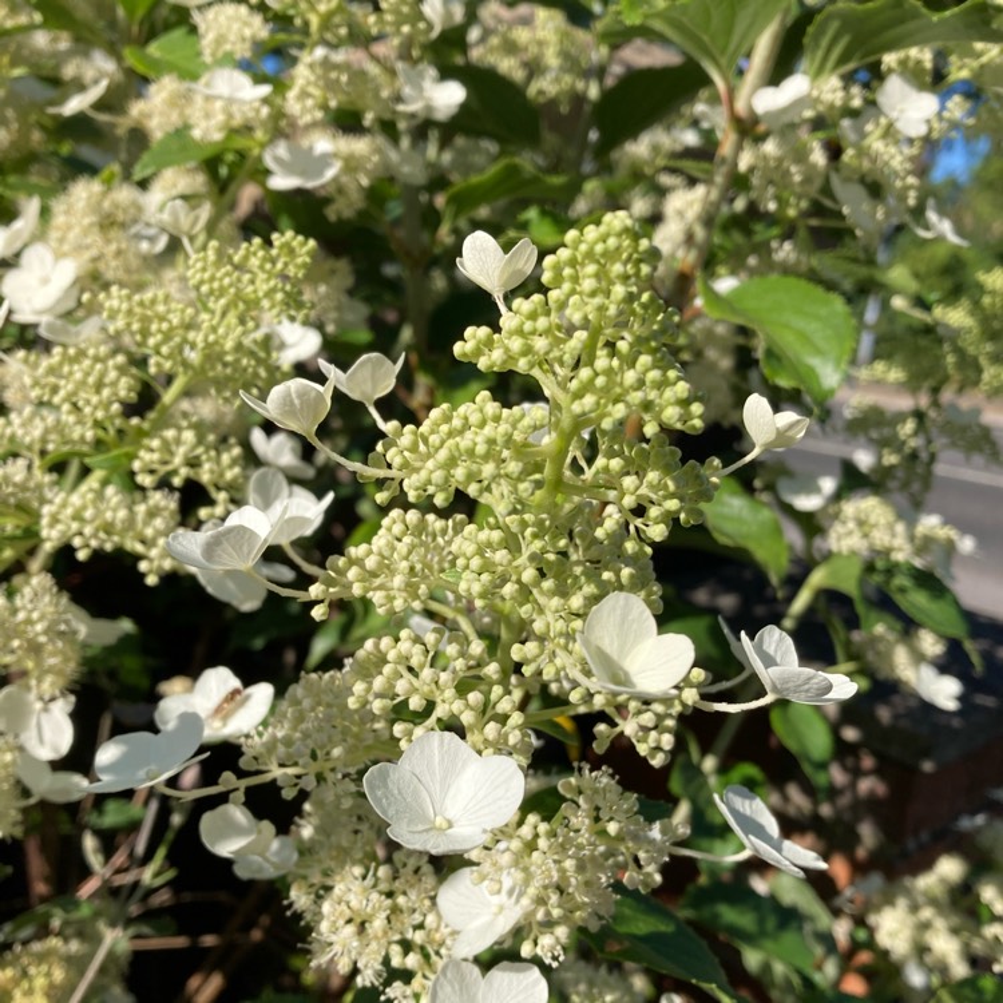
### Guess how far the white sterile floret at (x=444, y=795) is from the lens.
Approximately 26.1 centimeters.

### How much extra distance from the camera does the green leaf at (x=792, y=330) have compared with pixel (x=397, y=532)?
Approximately 8.4 centimeters.

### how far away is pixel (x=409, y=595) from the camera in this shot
Approximately 28.0 centimeters.

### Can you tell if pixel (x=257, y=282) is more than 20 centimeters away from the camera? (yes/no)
Yes.

